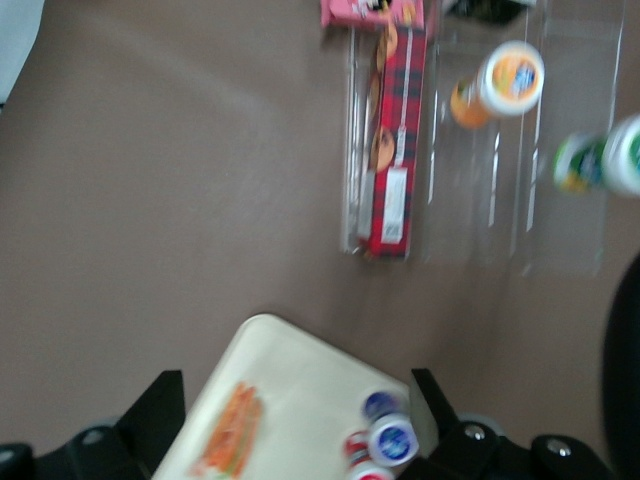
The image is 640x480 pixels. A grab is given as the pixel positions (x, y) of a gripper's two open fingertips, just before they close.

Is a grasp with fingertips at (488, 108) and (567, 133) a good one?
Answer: No

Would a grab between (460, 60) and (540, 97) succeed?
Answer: Yes

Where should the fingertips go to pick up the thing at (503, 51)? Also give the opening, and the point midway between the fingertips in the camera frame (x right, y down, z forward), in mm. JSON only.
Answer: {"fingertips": [[478, 50], [516, 126]], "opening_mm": 80, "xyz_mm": [164, -144, 362]}

